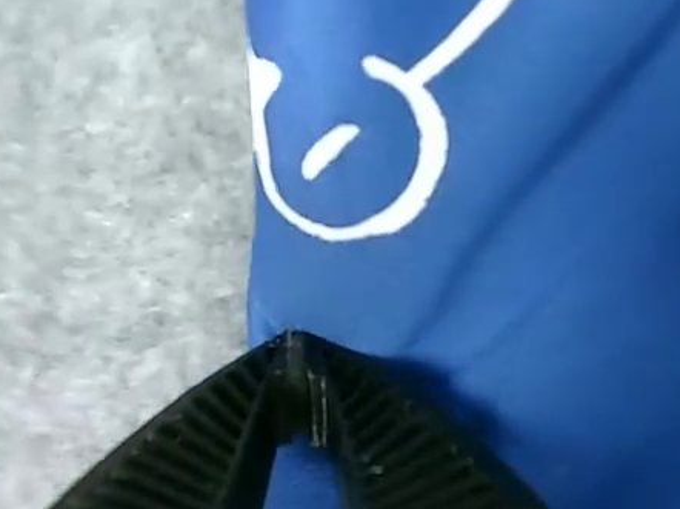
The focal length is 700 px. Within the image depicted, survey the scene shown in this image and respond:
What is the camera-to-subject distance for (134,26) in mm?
105

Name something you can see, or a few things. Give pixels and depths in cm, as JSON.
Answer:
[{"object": "blue shirt", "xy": [551, 254], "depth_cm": 10.8}]

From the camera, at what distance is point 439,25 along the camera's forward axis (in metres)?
0.097

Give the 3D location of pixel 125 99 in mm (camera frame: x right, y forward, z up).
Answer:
(-34, 110, 24)

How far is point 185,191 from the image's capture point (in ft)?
0.379

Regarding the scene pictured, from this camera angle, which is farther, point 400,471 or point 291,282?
point 291,282

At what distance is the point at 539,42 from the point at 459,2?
0.040ft

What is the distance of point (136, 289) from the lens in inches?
4.83

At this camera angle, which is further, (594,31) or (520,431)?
(520,431)

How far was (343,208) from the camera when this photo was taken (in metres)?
0.108

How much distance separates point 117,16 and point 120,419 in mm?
73

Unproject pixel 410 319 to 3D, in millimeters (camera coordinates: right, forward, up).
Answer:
(11, 115, -11)

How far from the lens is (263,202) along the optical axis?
4.37 inches

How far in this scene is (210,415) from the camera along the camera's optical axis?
10.5 centimetres

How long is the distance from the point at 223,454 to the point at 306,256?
1.30 inches

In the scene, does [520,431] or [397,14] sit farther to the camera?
[520,431]

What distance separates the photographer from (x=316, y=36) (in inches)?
3.86

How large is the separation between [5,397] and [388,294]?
75 millimetres
